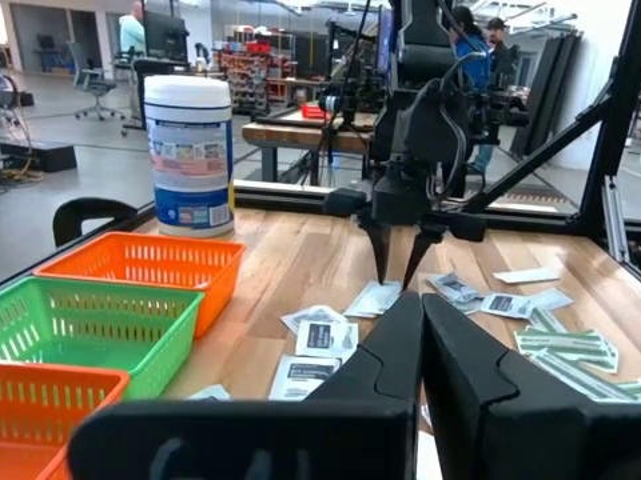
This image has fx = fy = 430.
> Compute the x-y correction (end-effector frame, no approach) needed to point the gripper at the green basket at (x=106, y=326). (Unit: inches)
Translate 10.1 inches to the left and 5.4 inches down.
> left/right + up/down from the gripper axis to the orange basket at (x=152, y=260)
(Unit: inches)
To center the orange basket at (x=152, y=260) on the tool axis, the gripper moves 10.5 inches to the left and 4.8 inches down.
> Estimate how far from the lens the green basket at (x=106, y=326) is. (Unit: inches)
14.7 inches.
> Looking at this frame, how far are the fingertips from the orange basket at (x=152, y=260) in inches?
My estimate: 17.6 inches.
